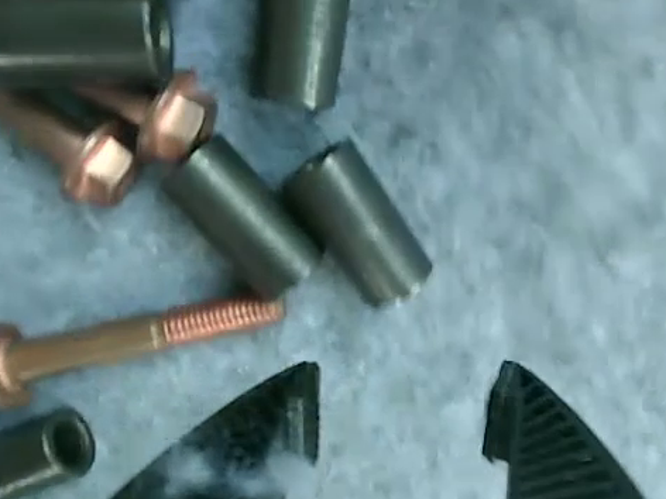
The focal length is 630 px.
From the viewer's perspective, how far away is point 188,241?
148 mm

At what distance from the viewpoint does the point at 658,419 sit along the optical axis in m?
0.16

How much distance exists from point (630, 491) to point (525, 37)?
0.294 ft

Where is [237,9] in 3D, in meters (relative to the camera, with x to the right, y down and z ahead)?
(-0.019, -0.049, 0.132)

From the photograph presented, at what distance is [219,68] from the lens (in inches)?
5.34

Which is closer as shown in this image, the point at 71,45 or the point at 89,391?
the point at 71,45

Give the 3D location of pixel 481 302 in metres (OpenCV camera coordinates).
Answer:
(0.036, 0.013, 0.150)

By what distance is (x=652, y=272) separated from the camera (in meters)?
0.15

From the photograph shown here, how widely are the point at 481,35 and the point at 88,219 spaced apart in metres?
0.10

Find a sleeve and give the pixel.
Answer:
(359, 220)

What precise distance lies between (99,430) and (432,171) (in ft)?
0.35

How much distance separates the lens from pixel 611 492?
0.09 metres

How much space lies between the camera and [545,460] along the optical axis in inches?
3.82

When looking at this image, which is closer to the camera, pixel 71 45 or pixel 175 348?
pixel 71 45

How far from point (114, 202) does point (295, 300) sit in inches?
1.79

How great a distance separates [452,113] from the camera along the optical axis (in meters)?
0.14

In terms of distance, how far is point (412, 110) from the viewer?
0.14 metres
